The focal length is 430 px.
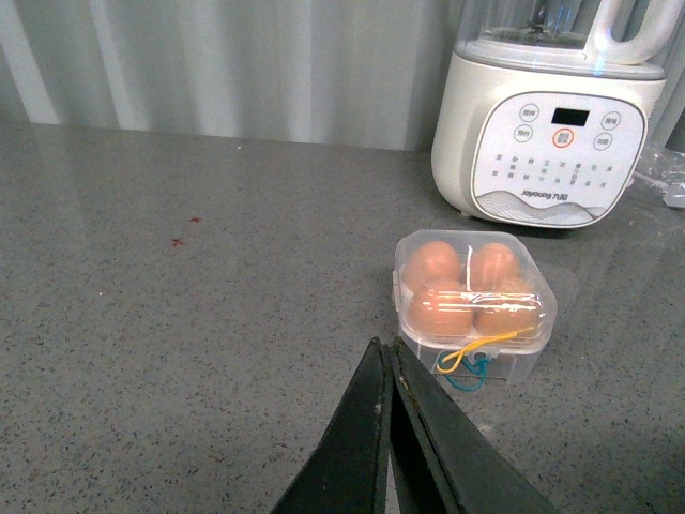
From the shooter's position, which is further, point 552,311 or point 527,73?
point 527,73

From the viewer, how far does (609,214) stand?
1.777 feet

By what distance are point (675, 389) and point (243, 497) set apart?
0.288 metres

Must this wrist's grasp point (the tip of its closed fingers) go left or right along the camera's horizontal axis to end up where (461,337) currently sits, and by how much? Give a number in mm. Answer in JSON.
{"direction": "right", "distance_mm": 65}

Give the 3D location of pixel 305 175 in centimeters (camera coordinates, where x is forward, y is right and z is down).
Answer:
(59.7, -5.1, -12.3)

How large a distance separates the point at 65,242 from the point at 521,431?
42.5 cm

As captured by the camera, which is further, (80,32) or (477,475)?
(80,32)

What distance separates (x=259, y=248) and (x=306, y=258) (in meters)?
0.049

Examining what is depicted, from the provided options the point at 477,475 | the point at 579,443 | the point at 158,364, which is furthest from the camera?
the point at 158,364

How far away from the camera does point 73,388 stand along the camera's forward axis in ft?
0.862

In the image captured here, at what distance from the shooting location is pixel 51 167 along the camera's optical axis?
1.884 feet

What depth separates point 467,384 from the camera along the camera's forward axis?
0.282 meters

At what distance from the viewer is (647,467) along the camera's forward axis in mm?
238

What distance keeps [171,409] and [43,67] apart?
27.14 inches

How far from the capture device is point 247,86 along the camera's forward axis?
659 mm

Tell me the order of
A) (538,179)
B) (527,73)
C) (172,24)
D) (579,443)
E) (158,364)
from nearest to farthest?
1. (579,443)
2. (158,364)
3. (527,73)
4. (538,179)
5. (172,24)

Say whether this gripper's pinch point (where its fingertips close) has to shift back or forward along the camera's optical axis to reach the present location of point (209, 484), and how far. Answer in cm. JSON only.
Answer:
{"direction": "forward", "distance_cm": 11.4}

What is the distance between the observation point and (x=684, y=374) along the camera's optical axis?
0.987 ft

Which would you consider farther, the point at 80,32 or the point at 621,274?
the point at 80,32

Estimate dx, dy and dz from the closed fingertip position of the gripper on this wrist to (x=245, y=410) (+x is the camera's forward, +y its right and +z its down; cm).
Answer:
(15.2, -6.6, 6.6)

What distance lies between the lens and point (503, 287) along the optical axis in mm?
274

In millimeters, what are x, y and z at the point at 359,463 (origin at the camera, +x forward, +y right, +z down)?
(63, 3, 29)

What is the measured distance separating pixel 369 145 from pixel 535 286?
1.529 feet

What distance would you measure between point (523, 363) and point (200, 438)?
203mm

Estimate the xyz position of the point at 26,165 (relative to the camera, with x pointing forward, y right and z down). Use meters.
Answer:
(0.578, -0.431, -0.134)

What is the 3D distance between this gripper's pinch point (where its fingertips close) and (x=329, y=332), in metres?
0.218

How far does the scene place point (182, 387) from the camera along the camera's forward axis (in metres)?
0.267
